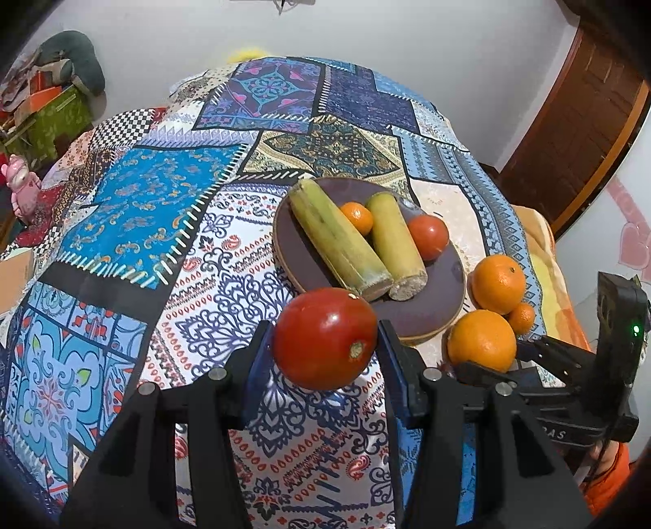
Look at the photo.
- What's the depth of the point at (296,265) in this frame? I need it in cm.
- 18.2 centimetres
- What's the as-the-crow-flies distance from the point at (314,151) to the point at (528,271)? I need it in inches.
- 13.5 inches
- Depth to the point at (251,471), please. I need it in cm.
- 9.7 centimetres
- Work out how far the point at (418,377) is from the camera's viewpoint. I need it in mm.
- 76 millimetres
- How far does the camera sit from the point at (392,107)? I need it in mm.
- 441 millimetres
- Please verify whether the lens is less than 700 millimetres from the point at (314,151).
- yep
